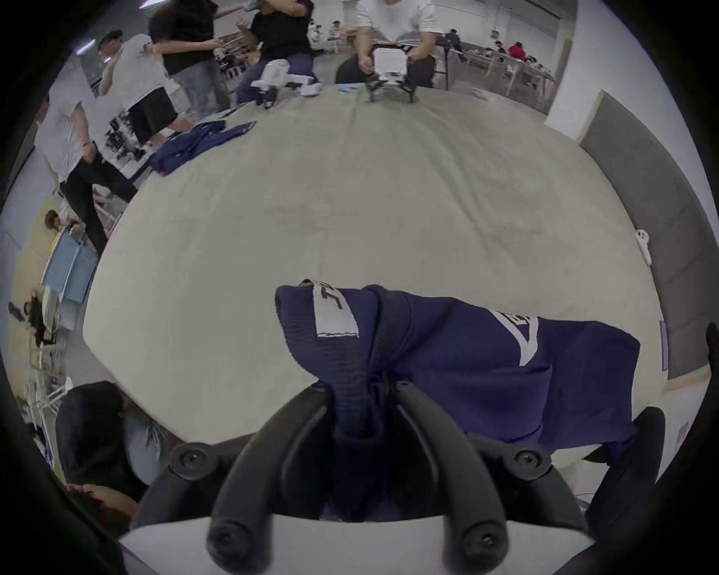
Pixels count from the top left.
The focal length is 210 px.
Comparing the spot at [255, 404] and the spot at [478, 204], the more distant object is the spot at [478, 204].
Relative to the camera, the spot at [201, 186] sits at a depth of 370 mm.
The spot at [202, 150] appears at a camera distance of 448 mm.
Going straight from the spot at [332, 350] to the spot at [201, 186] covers 525 mm.
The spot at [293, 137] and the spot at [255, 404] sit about 530 mm from each other.
